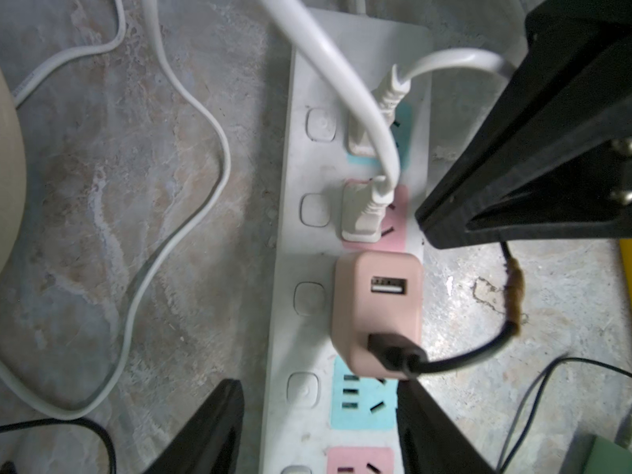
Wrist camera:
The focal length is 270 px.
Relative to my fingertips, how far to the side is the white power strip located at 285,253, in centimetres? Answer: 1.7 cm left
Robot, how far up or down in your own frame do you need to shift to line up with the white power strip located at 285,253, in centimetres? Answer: 2.3 cm up
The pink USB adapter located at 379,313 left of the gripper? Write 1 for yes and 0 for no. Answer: 0
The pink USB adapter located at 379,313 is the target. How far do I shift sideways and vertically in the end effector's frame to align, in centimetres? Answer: 2.1 cm right / 2.5 cm up
